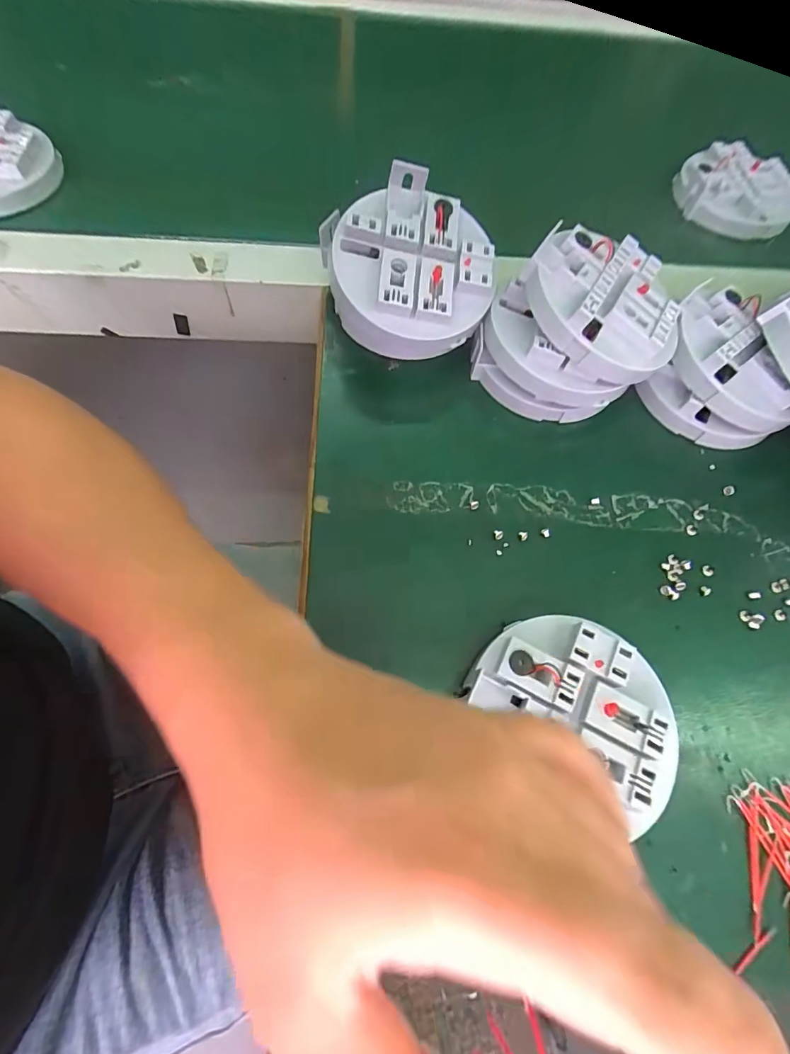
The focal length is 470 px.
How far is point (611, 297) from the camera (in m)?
0.271
